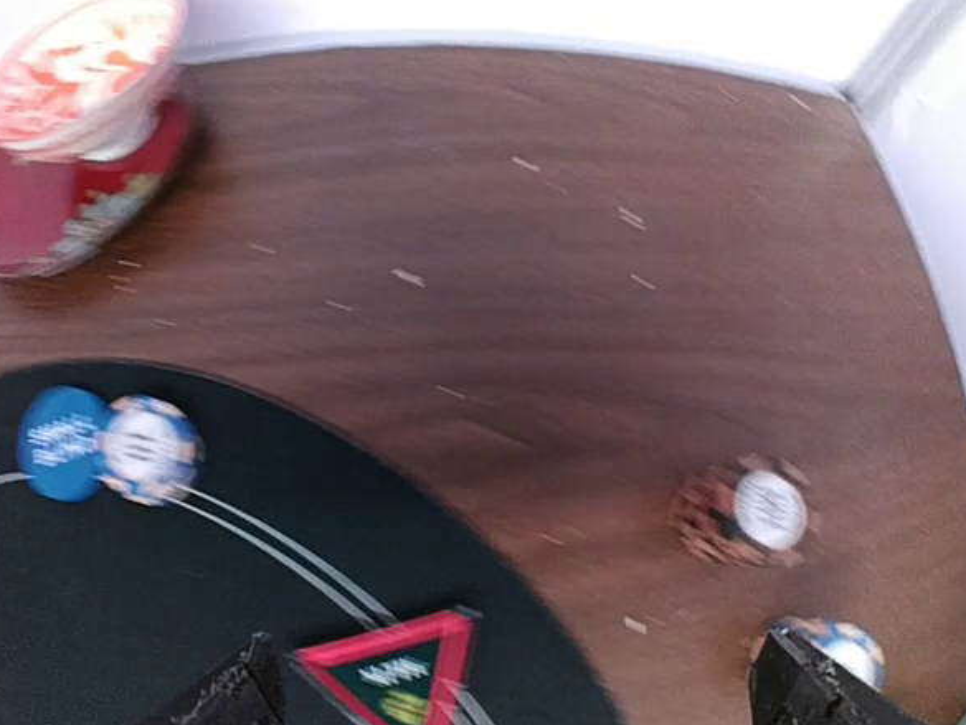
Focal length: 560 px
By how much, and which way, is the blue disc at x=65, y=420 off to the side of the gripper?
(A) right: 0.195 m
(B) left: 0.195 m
B
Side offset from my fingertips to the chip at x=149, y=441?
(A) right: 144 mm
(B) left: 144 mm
B
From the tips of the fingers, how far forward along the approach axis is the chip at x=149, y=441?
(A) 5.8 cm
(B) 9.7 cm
B
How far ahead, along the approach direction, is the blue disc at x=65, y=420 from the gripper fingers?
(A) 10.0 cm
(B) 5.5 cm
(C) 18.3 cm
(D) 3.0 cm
A
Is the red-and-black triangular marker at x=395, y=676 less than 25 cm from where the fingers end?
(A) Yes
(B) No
A
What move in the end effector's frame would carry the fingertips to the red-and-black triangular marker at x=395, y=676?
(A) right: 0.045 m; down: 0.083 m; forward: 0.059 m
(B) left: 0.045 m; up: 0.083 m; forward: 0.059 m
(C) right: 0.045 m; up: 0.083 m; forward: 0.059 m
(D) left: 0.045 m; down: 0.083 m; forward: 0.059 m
D
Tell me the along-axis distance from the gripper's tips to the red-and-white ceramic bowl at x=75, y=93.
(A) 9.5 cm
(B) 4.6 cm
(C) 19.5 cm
C
